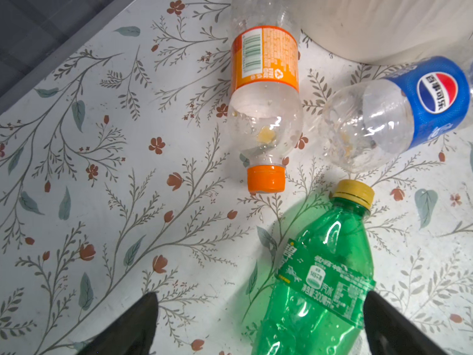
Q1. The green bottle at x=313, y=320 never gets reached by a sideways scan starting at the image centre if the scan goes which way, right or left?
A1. Left.

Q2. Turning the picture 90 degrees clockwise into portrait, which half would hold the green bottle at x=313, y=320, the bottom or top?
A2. Bottom.

